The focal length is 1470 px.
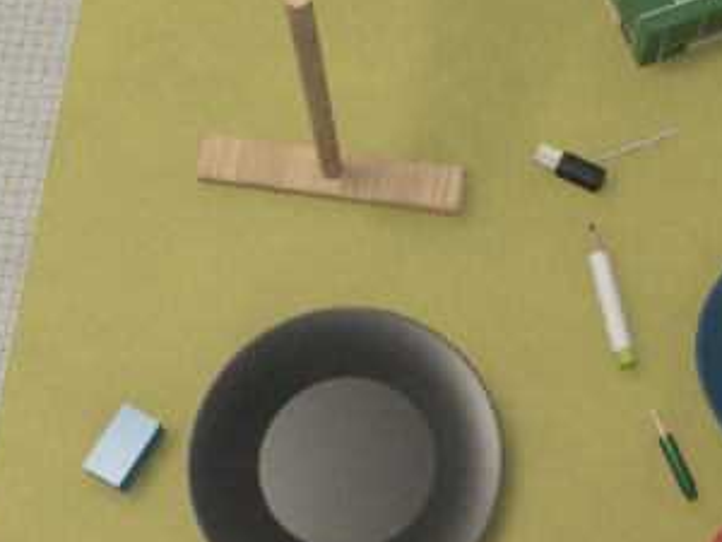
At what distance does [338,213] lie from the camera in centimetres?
89.0

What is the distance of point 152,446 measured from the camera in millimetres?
840

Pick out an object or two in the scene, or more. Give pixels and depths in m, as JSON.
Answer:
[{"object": "marker", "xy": [610, 304], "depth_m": 0.846}]

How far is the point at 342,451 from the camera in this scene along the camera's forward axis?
834 mm

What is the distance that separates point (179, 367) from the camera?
86.2 cm

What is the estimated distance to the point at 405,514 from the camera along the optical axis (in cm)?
81.9

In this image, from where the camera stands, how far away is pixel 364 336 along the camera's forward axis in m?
0.847

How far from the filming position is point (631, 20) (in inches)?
35.10

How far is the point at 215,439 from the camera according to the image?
2.726 ft
